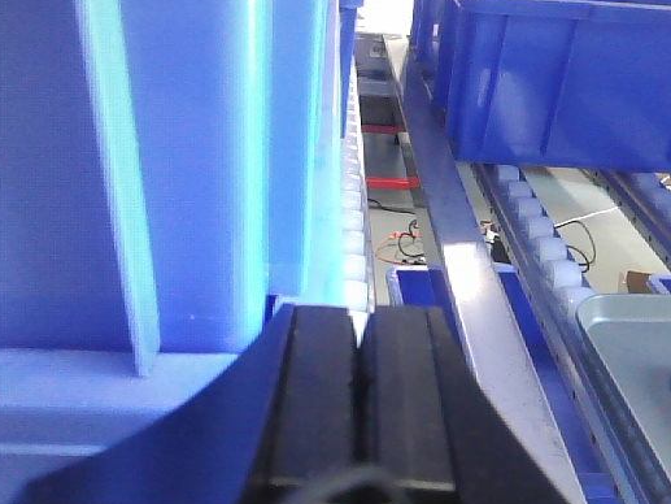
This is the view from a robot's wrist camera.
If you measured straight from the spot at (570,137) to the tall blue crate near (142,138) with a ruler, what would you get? 58 centimeters.
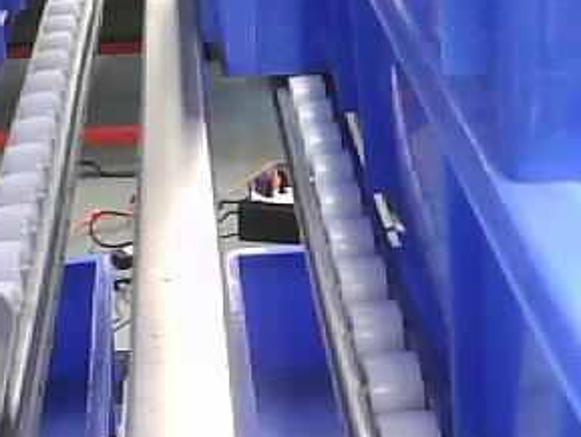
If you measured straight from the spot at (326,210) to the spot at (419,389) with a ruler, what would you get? 14 centimeters.
